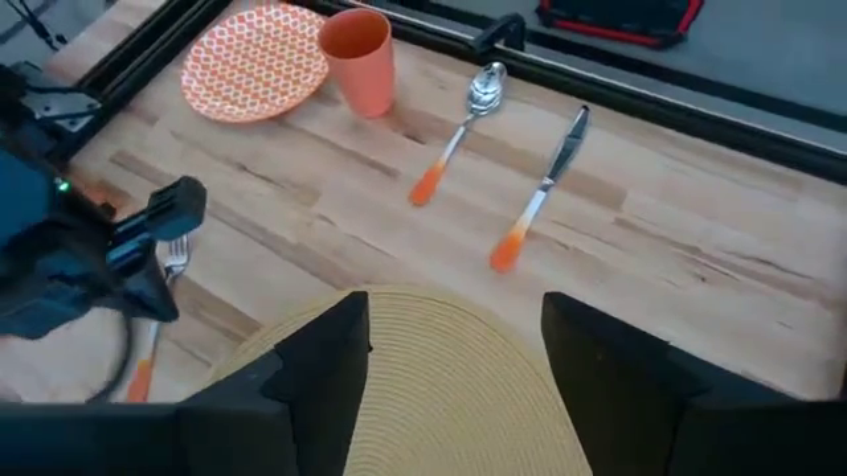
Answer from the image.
1. how far forward along the gripper's pointing direction is the orange handle at x=507, y=250 relative to the finger tips
31.2 cm.
2. With respect to the gripper, is the orange handle at x=507, y=250 located on the left or on the right?
Right.
3. What's the remaining forward stroke to the orange-tipped handle at x=421, y=193?
37.0 cm.
